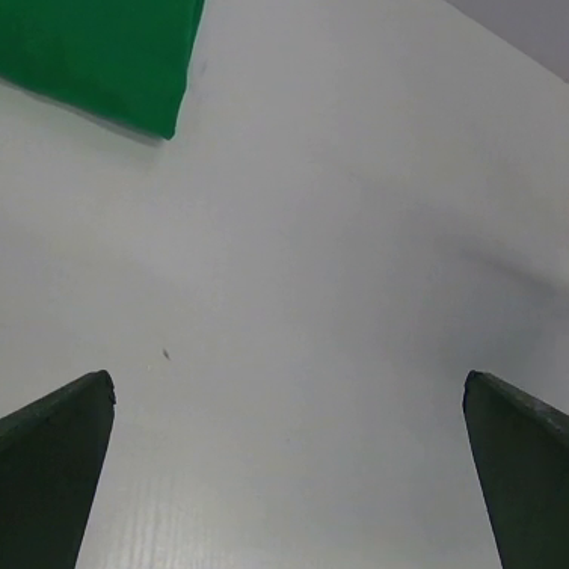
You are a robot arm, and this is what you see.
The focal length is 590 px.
Quick one: lateral offset from the jaws to the cloth at column 83, row 24?
A) right by 0.118 metres B) left by 0.118 metres
Answer: B
distance camera the cloth at column 83, row 24
A) 0.341 metres B) 0.162 metres C) 0.721 metres D) 0.076 metres
Answer: A
